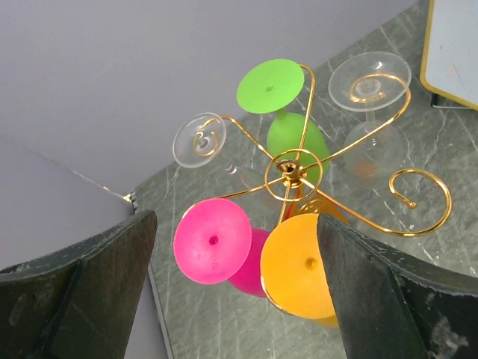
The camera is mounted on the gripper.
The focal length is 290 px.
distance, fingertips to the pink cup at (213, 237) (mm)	119
